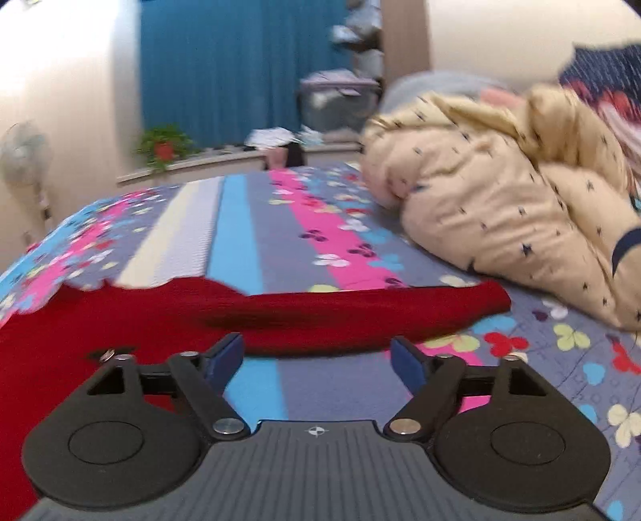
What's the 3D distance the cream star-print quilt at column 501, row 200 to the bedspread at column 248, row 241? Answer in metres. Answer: 0.519 m
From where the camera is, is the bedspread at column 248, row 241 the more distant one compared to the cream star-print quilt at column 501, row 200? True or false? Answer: true
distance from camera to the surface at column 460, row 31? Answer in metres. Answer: 1.328 m
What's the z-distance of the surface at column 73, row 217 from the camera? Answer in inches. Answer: 38.2 in
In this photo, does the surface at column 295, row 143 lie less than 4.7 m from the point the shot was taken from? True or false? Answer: true
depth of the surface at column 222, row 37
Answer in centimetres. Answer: 182.9 cm
